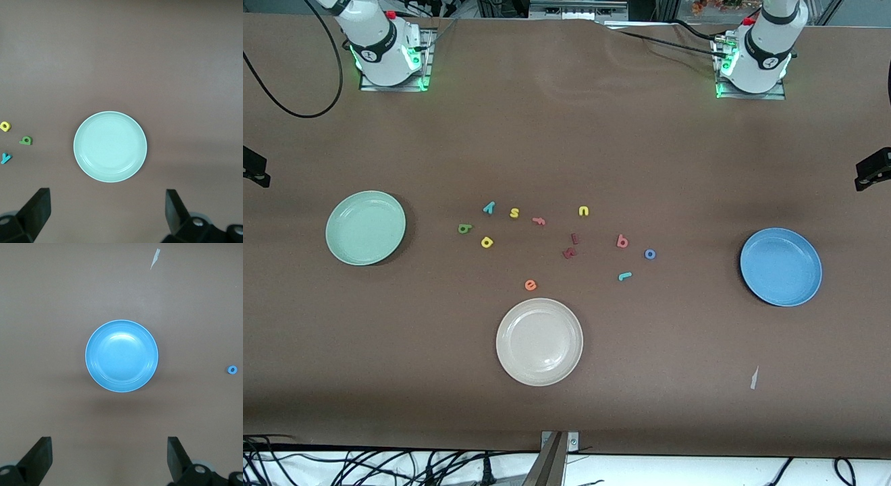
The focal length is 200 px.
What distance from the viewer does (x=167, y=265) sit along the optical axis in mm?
518

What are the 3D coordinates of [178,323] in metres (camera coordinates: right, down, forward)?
(0.155, -0.112, 0.539)

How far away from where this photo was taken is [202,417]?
1.891ft

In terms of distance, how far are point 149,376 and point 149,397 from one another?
0.241ft

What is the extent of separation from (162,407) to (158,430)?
0.07 m

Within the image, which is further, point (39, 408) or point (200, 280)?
point (39, 408)

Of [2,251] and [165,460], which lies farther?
[165,460]

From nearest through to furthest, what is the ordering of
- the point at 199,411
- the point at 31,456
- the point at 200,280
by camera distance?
the point at 31,456 < the point at 200,280 < the point at 199,411

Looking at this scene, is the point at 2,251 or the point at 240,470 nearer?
the point at 2,251

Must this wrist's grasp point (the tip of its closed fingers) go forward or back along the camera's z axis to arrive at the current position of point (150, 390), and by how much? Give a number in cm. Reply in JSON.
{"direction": "forward", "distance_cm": 40.5}

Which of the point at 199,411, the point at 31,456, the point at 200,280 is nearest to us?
the point at 31,456

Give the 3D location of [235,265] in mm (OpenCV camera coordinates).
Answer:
(299, -261, 514)

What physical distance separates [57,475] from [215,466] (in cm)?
49.8

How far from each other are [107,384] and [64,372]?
0.422 feet

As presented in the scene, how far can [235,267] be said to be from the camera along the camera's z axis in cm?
51.4

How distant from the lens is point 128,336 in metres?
0.54

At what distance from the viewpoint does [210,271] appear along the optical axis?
517 mm

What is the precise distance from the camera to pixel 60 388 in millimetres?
575

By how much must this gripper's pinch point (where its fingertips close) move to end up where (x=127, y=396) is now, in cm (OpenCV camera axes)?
(2.8, 2.8, 40.9)

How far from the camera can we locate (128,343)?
1.783 feet

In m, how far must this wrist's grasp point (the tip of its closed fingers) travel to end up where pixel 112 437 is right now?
0.46

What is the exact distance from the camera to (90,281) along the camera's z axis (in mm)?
530

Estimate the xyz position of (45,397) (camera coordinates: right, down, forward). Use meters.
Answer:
(-0.225, 0.097, 0.581)

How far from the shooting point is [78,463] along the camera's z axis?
610 millimetres

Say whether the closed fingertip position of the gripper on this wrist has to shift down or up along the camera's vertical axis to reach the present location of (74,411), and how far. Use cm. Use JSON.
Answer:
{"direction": "down", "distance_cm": 7.6}

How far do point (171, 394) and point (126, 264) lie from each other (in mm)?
381

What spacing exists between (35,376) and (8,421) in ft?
0.56
